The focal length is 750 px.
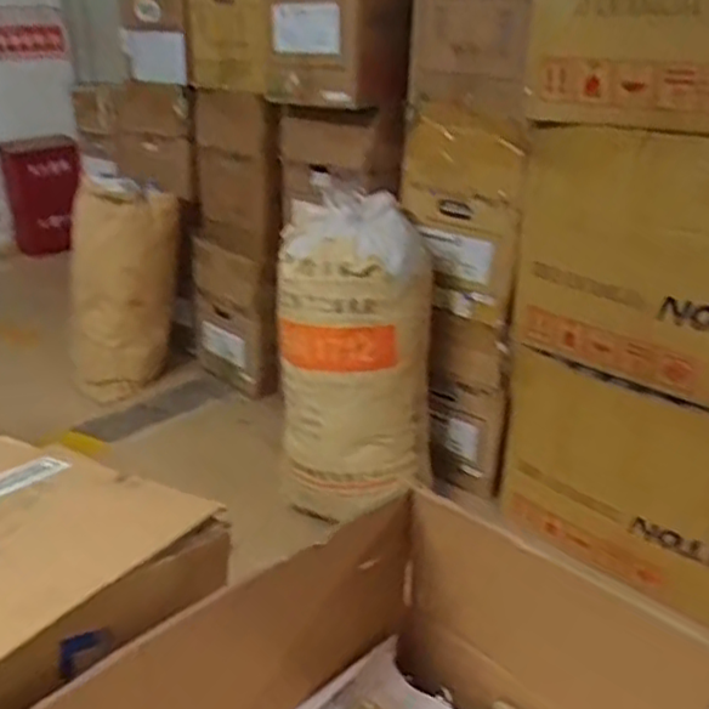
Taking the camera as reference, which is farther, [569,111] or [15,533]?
[569,111]

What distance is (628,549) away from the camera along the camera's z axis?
1711mm

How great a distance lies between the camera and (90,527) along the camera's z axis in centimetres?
76.6

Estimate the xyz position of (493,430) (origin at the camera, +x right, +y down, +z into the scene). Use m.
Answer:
(0.371, 0.203, 2.015)

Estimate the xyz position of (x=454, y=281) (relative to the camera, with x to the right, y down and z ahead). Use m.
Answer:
(0.262, -0.192, 1.975)

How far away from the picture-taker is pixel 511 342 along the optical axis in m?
1.890

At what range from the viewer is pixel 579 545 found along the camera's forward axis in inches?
70.91

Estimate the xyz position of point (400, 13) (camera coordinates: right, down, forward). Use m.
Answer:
(0.116, -0.870, 1.928)

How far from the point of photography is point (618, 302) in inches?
59.26

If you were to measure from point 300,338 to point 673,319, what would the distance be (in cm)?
82.4

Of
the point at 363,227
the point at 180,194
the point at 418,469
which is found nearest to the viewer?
the point at 363,227

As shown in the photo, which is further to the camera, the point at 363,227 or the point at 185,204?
the point at 185,204

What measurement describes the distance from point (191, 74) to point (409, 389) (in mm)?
1407

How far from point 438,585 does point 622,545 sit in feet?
3.569

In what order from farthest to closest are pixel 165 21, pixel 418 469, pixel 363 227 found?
pixel 165 21 → pixel 418 469 → pixel 363 227

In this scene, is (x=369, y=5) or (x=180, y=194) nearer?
(x=369, y=5)

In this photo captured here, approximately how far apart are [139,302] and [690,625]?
190.8cm

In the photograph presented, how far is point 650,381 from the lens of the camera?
162.1cm

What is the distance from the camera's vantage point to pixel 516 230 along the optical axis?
5.963ft

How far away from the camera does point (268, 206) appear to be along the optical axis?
7.907 feet

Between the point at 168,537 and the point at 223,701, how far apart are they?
0.163 meters

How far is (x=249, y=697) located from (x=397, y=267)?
118.2 cm

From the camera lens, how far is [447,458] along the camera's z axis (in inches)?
83.42
